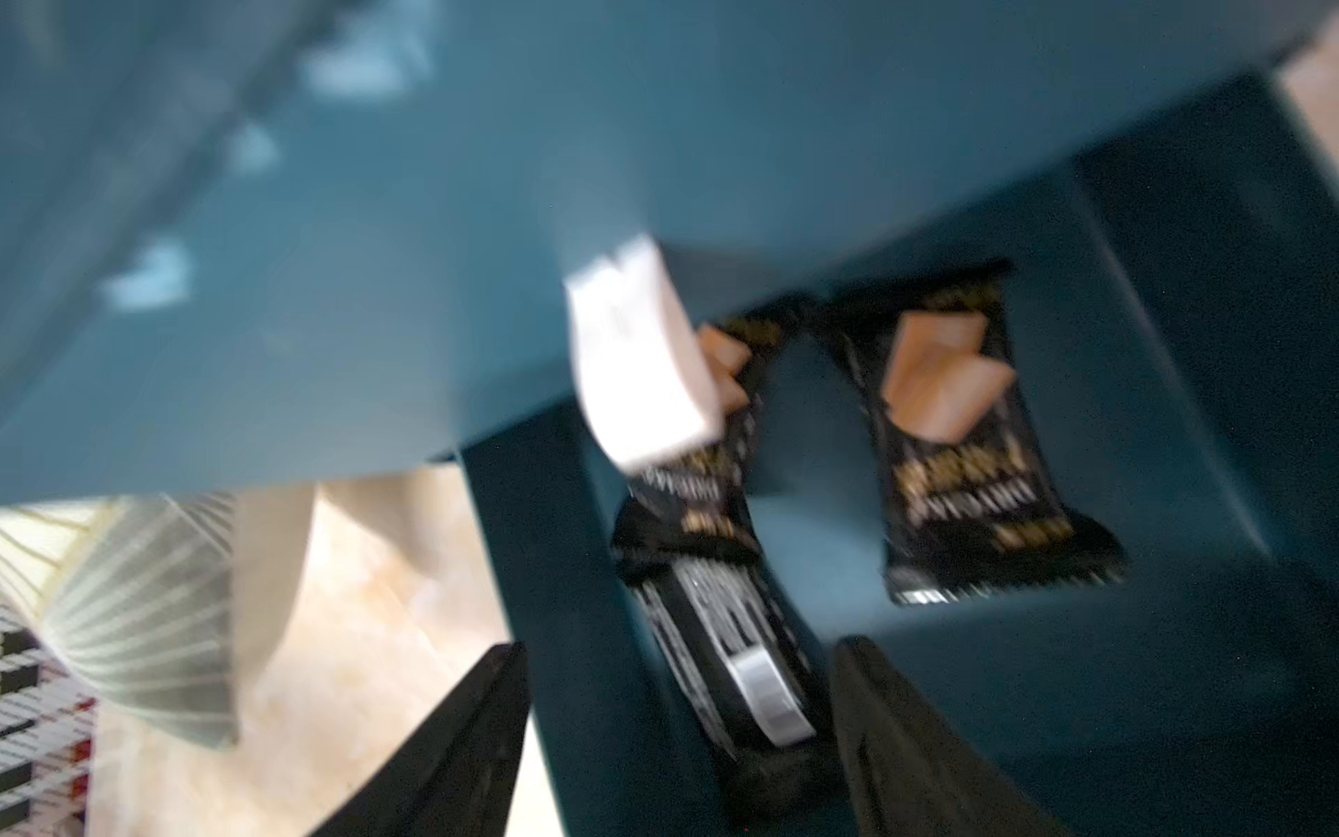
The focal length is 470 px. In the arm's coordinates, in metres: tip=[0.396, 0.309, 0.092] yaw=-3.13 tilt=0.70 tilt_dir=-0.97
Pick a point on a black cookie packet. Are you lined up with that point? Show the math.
Black cookie packet: at (983, 533)
Spot straight below the gripper: (753, 603)
Offset right in the image ≈ 0.062 m
Offset up in the image ≈ 0.024 m
Image right, in the arm's axes = (cos(yaw), sin(yaw)) = (cos(-3.13), sin(-3.13)) = (-1.000, -0.012)
Image up, in the arm's axes = (-sin(yaw), cos(yaw)) = (0.012, -1.000)
Move = offset right · image right + offset up · image up = 0.062 · (-1.000, -0.012) + 0.024 · (0.012, -1.000) = (-0.062, -0.025) m
New position = tip + move = (0.396, 0.309) + (-0.062, -0.025) = (0.334, 0.284) m
Distance to move = √((-0.062)² + (-0.025)²) = 0.067 m
Lined up (within 0.02 m)? 0.067 ≥ 0.02, so no
